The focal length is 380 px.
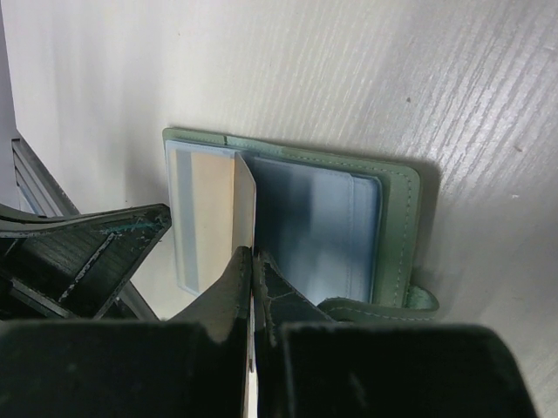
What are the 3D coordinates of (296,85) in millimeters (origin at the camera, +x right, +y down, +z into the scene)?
(7, -50, 152)

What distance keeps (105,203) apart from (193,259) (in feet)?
0.487

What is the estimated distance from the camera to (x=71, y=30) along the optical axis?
11.63 inches

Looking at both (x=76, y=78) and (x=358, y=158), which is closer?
(x=358, y=158)

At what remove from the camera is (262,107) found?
16.7 centimetres

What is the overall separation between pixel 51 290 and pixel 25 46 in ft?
1.062

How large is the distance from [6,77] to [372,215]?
558 millimetres

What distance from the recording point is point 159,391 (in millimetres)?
30

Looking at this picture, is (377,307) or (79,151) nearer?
(377,307)

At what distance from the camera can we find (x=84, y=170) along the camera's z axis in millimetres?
344

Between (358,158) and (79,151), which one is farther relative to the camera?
(79,151)

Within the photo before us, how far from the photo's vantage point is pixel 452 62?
11.2 cm

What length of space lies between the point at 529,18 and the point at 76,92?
12.93 inches

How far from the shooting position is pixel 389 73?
125 millimetres

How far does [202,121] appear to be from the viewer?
0.201 m

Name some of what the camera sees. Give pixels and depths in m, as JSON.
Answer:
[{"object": "tan credit card", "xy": [244, 205], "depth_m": 0.175}]

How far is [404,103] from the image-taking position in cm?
12.4

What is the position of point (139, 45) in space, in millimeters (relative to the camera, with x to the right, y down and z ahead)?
(-86, -101, 228)
